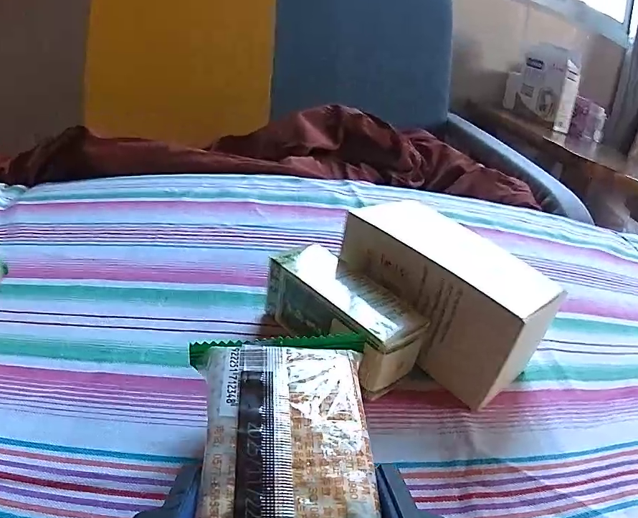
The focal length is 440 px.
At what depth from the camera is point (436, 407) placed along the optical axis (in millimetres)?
171

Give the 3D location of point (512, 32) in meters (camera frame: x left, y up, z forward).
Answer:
(-0.584, 0.721, 1.126)

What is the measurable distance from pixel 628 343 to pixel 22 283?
37.6 cm

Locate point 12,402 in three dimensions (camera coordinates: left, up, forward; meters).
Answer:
(0.121, -0.050, 0.136)

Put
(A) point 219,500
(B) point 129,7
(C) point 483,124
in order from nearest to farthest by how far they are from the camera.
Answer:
(A) point 219,500 < (B) point 129,7 < (C) point 483,124

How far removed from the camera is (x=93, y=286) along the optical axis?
211 mm

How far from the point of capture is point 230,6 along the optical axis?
0.77 m

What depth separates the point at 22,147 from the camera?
2.580 feet

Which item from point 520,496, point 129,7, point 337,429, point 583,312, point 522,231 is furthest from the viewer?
point 129,7

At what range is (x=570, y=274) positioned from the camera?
0.31 meters

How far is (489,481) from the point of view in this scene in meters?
0.14

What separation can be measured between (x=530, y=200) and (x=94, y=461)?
1.905ft

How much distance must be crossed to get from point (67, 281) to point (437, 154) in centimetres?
53.8

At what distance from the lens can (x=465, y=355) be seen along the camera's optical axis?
0.561 feet

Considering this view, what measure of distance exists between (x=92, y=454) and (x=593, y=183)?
93.0 cm

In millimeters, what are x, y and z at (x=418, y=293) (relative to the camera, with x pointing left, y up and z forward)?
(-42, -14, 184)

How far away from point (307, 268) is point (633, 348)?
22.5cm

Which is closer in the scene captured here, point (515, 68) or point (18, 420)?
point (18, 420)

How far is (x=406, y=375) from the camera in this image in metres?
0.18

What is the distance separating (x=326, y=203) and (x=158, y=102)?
24.67 inches

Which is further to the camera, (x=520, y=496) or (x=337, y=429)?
(x=520, y=496)

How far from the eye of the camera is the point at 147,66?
30.64 inches

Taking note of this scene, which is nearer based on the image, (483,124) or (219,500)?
(219,500)
